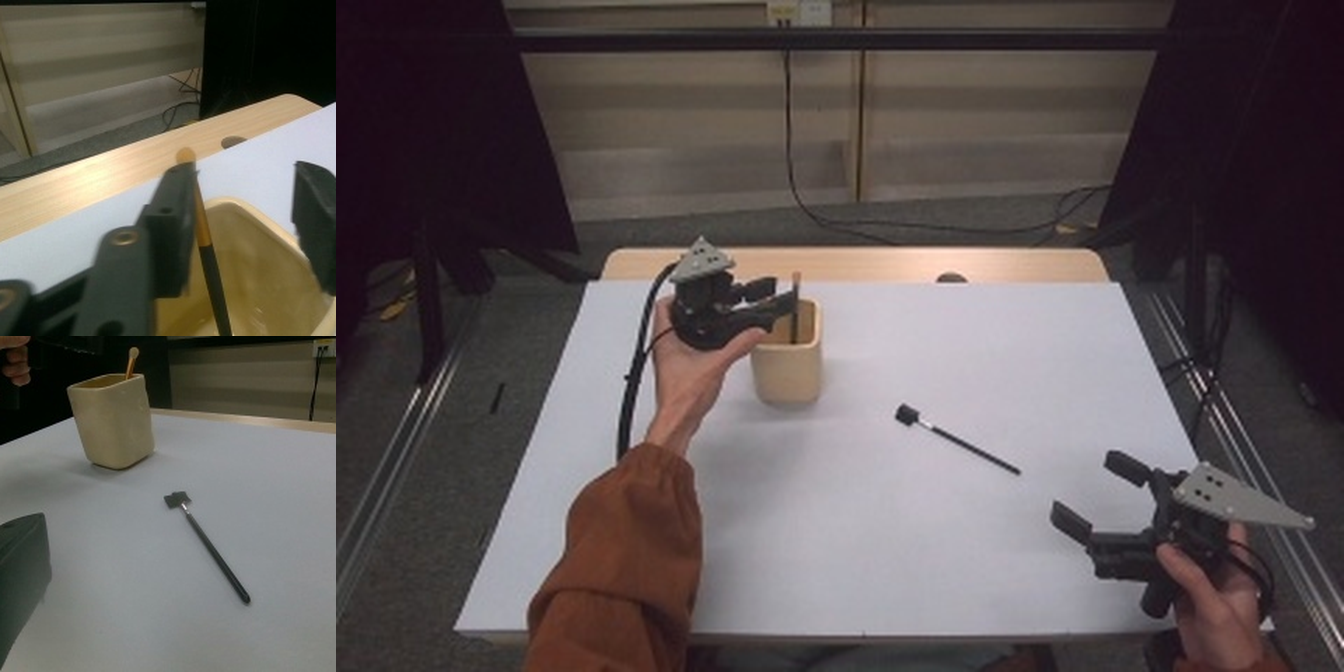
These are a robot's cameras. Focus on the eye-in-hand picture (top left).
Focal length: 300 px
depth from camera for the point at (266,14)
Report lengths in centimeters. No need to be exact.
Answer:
The camera sees the point at (266,14) at a depth of 122 cm.
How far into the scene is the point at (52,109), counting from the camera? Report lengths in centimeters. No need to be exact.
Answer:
The range from the camera to the point at (52,109) is 158 cm.
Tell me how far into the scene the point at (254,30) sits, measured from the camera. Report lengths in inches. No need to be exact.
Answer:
Seen from the camera, the point at (254,30) lies at a depth of 50 in.
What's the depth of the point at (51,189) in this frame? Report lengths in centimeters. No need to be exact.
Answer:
The camera sees the point at (51,189) at a depth of 35 cm.
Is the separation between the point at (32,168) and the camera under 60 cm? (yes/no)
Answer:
No.
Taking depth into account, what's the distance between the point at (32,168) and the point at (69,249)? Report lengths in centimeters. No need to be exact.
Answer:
As the crow flies, the point at (32,168) to the point at (69,249) is 126 cm.
